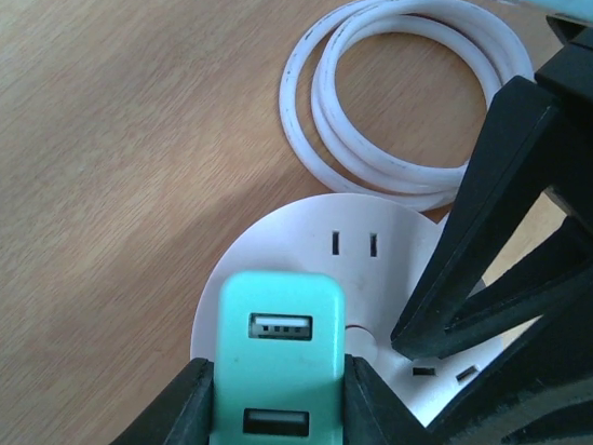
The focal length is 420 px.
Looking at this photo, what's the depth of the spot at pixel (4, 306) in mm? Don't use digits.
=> one hundred fifty-nine millimetres
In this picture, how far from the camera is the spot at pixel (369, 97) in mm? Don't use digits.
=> one hundred ninety-three millimetres
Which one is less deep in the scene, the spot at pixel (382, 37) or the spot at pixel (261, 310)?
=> the spot at pixel (261, 310)
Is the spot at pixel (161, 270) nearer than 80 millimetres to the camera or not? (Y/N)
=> N
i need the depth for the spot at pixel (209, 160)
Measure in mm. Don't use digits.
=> one hundred eighty millimetres
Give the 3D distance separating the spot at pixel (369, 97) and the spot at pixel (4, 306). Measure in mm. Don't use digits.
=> one hundred seventy-six millimetres
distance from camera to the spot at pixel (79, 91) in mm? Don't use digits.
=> one hundred eighty-six millimetres
